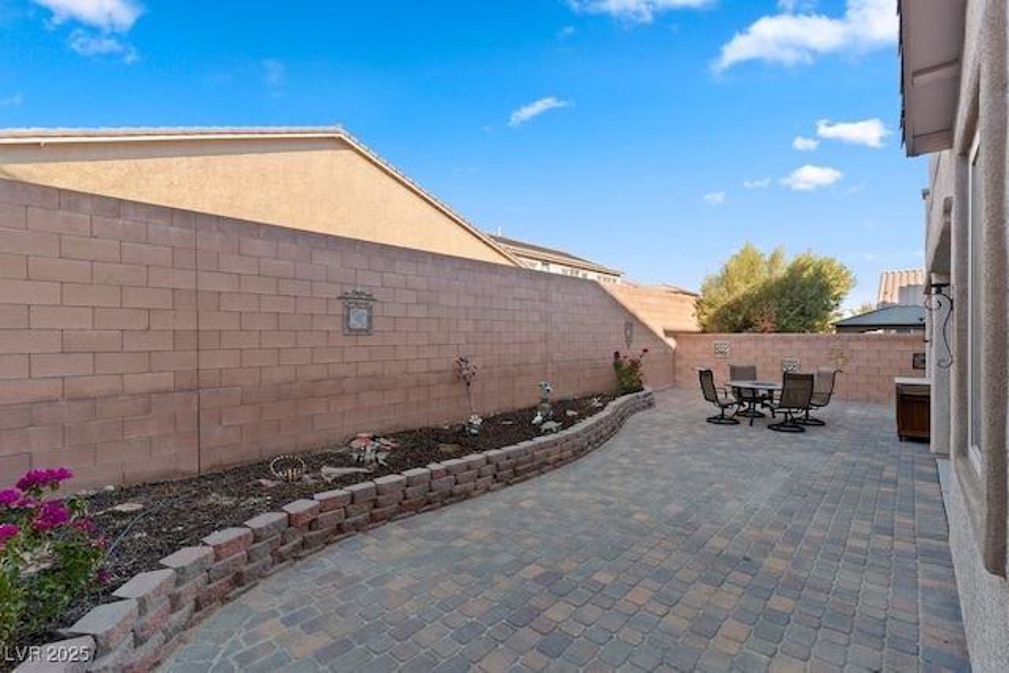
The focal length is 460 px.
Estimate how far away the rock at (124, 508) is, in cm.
351.5
